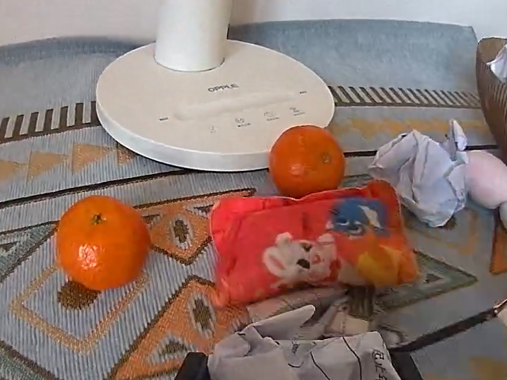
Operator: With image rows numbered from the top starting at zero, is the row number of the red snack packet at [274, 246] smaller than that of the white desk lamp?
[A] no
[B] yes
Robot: A
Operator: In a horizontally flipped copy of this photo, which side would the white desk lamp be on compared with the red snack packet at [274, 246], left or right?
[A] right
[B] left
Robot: A
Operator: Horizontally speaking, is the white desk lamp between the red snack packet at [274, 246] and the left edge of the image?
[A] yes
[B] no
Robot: A
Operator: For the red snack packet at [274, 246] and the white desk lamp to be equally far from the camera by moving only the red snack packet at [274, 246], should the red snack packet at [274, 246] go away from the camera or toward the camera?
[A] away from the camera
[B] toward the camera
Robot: A
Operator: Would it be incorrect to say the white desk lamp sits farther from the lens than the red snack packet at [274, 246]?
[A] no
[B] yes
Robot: A
